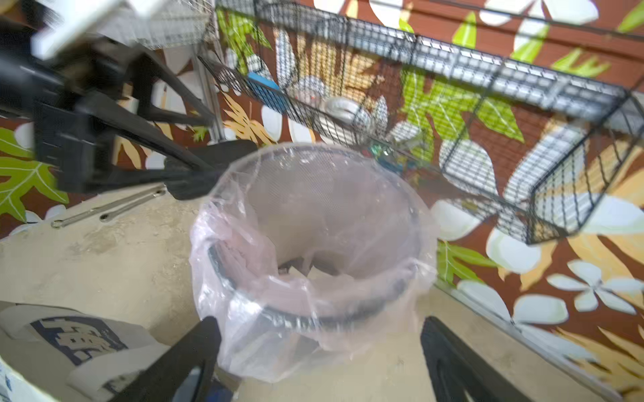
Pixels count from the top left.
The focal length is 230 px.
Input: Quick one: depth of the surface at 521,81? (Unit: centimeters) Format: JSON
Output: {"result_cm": 26.5}
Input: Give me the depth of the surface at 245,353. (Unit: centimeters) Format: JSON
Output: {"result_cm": 18.7}
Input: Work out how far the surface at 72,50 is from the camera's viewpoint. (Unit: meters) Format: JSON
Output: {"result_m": 0.151}
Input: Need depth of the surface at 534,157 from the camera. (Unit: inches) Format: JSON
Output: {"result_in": 12.4}
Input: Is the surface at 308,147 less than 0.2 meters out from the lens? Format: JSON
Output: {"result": false}
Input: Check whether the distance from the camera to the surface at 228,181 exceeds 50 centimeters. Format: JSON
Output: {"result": false}
